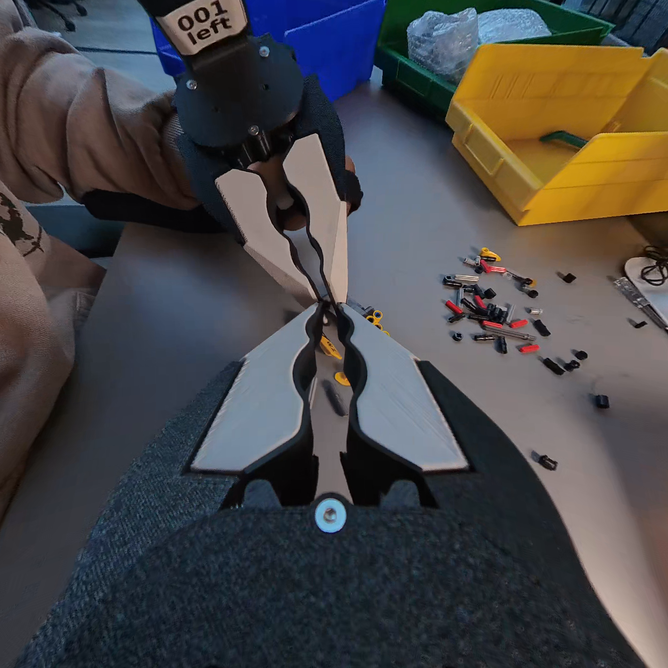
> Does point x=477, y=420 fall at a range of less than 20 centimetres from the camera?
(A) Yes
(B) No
A
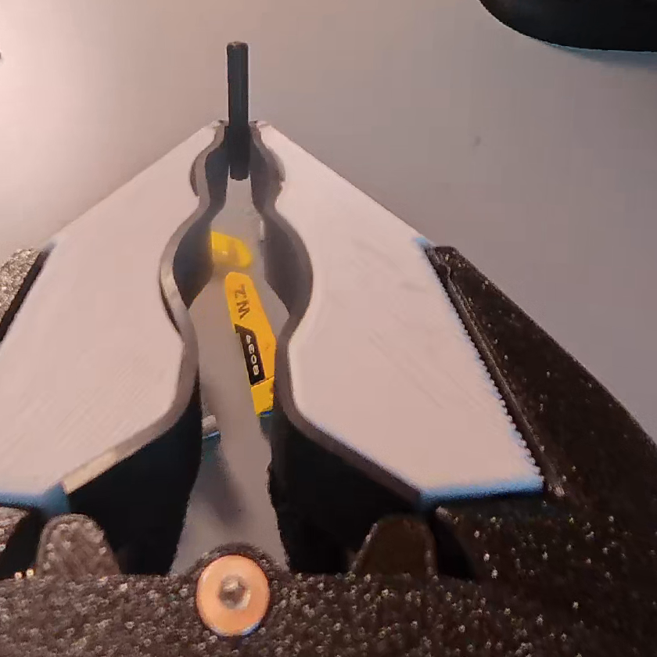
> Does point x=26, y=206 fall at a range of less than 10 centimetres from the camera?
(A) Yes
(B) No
B
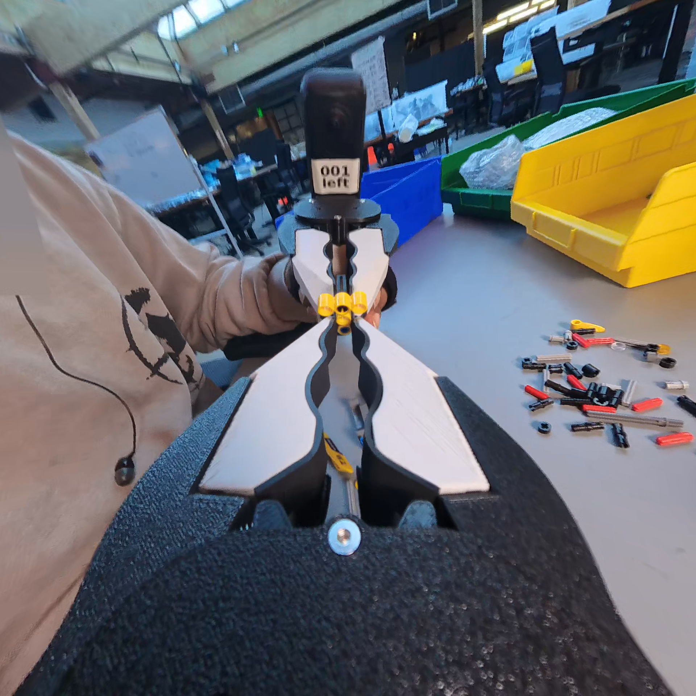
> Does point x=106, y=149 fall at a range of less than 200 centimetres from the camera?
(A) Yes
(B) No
B
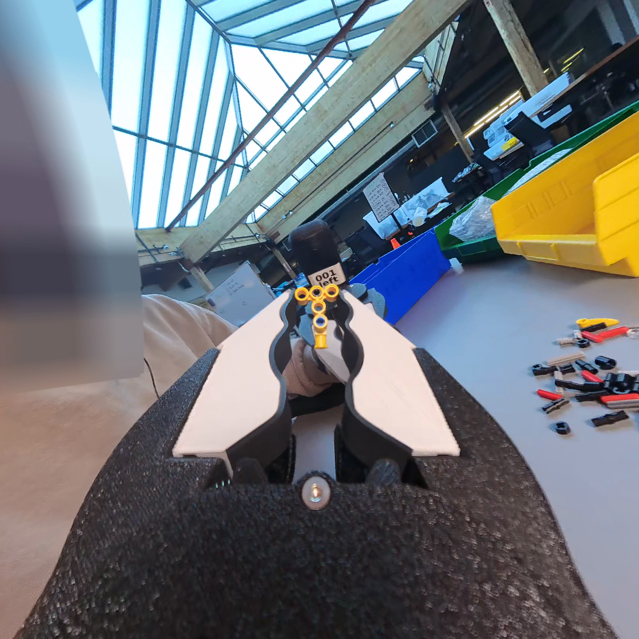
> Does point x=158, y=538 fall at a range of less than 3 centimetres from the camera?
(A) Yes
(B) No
B
